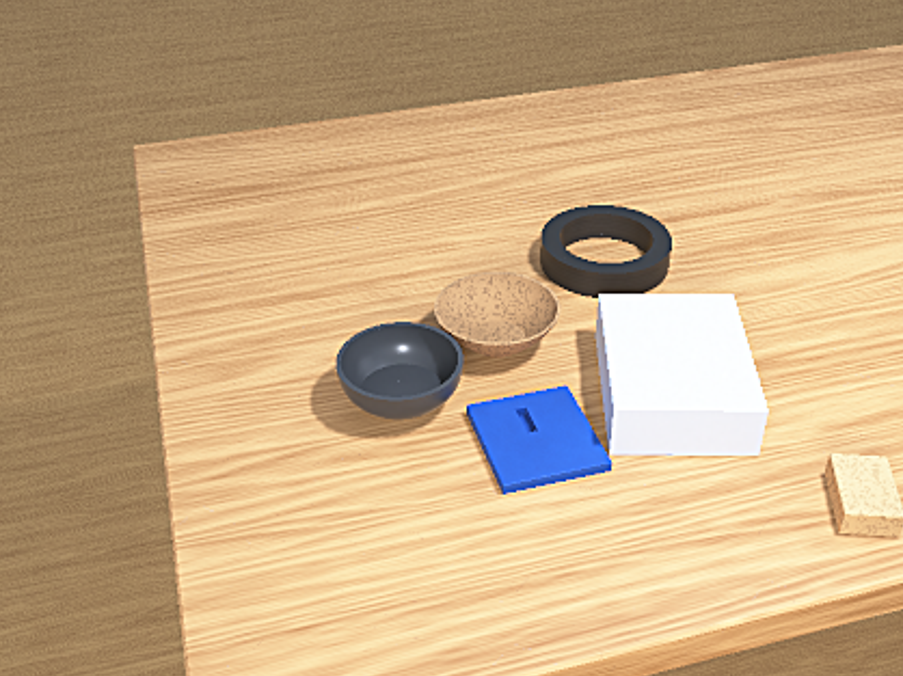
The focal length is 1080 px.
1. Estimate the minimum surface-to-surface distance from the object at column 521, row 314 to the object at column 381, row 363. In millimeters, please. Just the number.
5
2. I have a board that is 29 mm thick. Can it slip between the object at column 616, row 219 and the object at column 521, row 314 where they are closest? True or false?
True
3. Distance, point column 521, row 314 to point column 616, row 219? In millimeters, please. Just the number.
150
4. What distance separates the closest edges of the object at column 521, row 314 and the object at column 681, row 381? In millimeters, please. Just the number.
28
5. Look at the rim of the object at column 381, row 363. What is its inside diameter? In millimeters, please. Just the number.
80
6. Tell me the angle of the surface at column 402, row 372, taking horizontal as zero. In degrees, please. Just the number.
3
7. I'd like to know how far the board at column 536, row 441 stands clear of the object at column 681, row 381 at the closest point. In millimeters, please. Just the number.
4
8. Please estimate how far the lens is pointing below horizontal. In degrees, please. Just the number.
37
